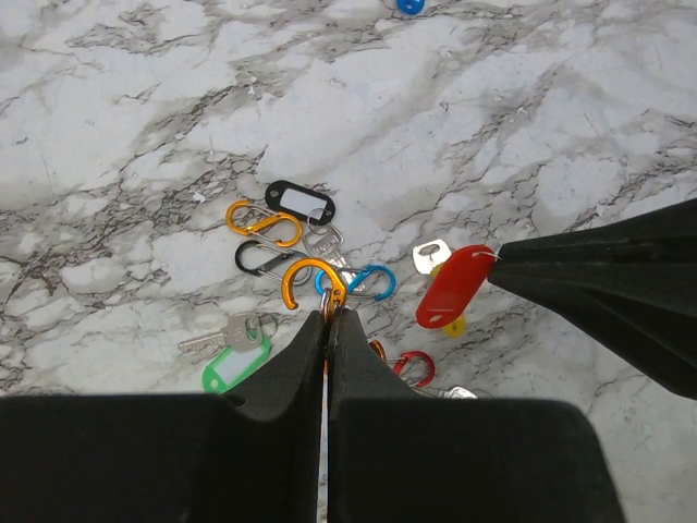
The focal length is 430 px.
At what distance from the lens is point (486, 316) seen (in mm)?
281

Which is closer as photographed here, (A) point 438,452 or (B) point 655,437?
(A) point 438,452

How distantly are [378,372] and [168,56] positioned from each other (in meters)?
0.31

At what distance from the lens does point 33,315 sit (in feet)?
0.87

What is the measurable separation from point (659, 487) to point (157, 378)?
32.3cm

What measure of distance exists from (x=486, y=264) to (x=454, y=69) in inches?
8.28

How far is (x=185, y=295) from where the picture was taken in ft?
0.90

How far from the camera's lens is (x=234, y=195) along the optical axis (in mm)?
287

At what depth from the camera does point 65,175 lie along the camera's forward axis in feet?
0.93

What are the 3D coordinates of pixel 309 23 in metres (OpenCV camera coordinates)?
(-0.032, -0.181, 0.315)

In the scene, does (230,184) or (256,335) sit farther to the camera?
(230,184)

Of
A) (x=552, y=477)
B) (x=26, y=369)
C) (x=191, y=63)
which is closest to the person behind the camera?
(x=552, y=477)

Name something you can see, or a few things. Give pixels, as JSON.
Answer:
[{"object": "orange keyring", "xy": [312, 279]}]

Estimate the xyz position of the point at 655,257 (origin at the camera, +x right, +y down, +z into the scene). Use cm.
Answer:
(8.6, -0.3, 12.1)

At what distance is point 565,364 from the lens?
0.913 ft

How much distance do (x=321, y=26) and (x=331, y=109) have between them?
0.224ft

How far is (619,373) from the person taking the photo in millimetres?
279

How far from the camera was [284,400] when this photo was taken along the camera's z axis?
7.3 cm
